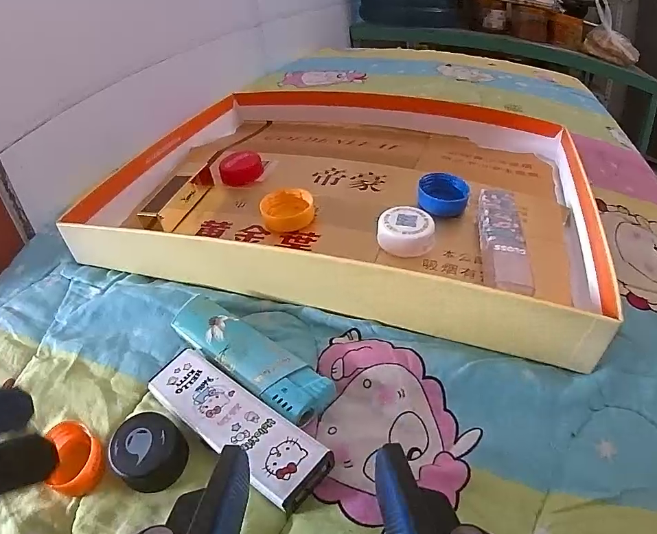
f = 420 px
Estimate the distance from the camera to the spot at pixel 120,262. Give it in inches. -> approx. 9 inches
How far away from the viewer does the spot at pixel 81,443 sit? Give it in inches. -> approx. 5 inches
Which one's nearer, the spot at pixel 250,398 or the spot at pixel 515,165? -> the spot at pixel 250,398
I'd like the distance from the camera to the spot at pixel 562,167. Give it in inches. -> approx. 11 inches
